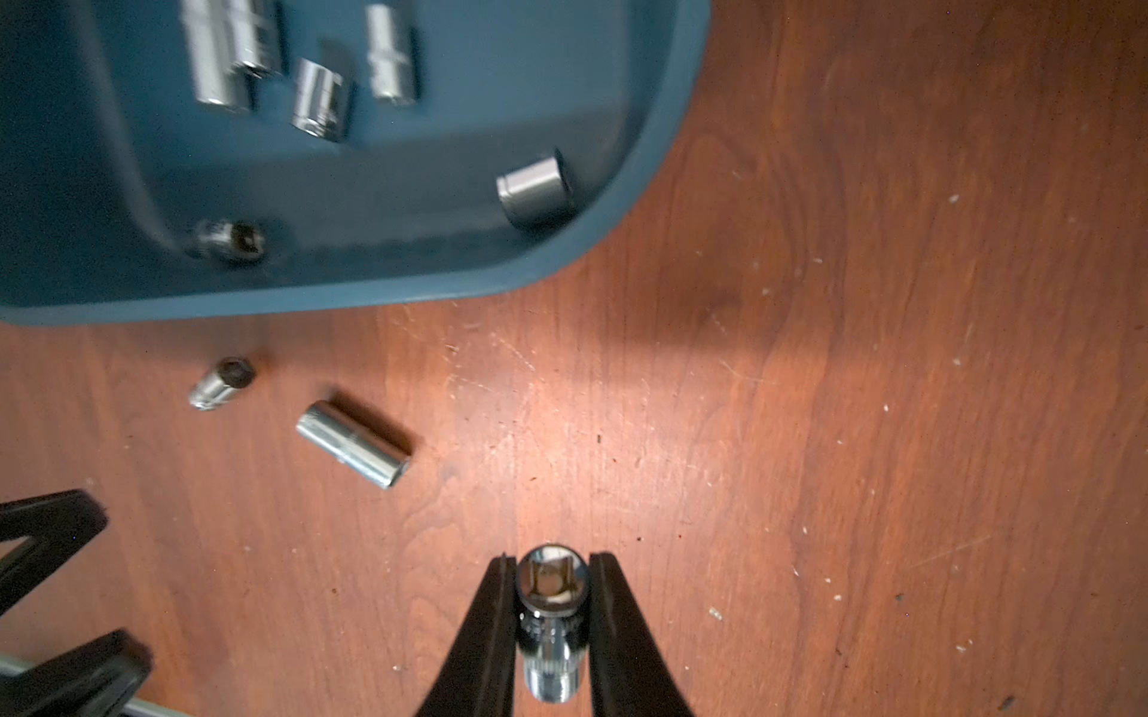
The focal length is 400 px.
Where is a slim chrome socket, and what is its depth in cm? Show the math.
Position in the image: (380, 461)
Opposite edges: (304, 413), (401, 476)
Apparent size = sqrt((401 - 304)^2 + (476 - 413)^2) = 116 px
Physical size ≈ 4.9 cm
Depth = focal length * physical size / apparent size = 400 * 4.9 / 116 = 16.9 cm
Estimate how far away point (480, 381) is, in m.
0.167
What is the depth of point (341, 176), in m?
0.155
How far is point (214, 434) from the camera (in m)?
0.205
